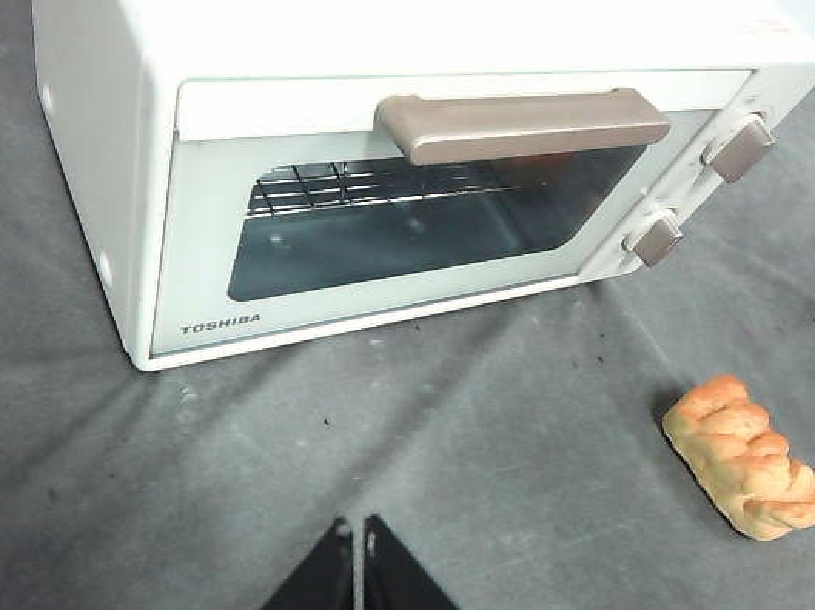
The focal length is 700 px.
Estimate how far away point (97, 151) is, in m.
0.31
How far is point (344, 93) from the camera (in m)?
0.25
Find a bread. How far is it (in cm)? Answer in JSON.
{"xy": [768, 493], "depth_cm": 41.1}
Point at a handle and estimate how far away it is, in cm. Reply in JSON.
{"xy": [438, 131], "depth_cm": 25.2}
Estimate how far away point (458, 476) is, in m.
0.41
